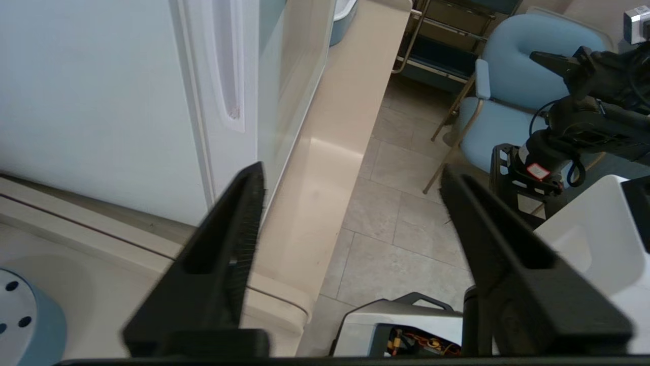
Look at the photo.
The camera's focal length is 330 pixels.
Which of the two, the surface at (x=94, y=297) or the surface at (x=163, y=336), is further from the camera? The surface at (x=94, y=297).
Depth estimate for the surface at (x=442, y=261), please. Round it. 155 centimetres.
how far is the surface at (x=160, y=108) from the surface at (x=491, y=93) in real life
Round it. 169 centimetres.
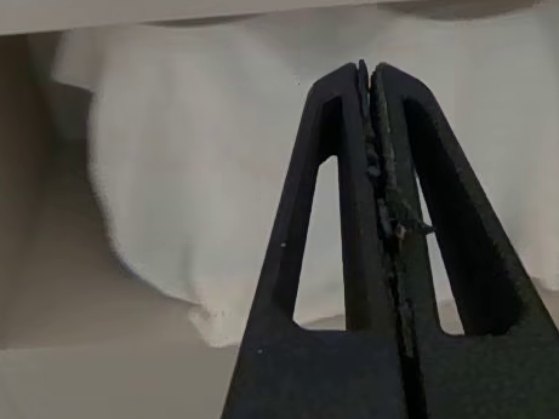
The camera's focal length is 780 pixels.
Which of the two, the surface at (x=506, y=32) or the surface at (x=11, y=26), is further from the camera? The surface at (x=506, y=32).
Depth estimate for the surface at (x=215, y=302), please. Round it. 82 centimetres.
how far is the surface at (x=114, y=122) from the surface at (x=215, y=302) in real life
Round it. 21 centimetres.
